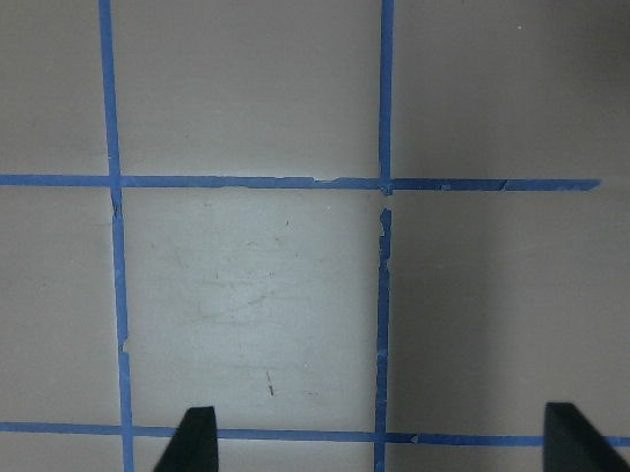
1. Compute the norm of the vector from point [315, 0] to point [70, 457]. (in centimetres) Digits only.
48.4
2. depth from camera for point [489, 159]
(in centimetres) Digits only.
45.8
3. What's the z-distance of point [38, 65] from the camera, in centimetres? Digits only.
46.9
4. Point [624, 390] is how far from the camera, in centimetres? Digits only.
48.5
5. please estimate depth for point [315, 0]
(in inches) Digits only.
17.5
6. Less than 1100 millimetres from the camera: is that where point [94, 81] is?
yes
